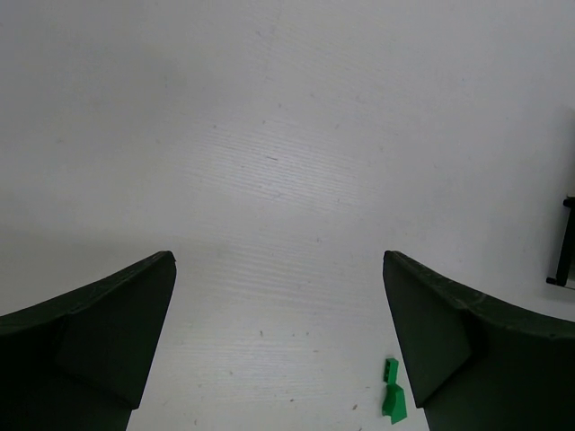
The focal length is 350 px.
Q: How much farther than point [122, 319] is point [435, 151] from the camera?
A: Point [435, 151] is farther by 24.6 centimetres.
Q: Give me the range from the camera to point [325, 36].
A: Around 29.8 centimetres.
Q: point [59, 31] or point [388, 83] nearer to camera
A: Point [59, 31] is nearer.
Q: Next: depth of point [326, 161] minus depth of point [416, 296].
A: 19.6 centimetres farther.
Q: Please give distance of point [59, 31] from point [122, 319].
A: It's about 22.2 centimetres.
